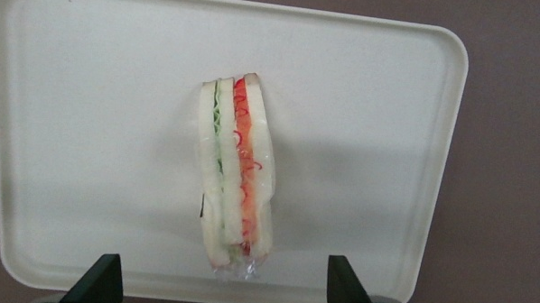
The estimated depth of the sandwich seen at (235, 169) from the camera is nine inches.
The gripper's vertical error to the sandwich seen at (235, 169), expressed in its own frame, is one inch up.
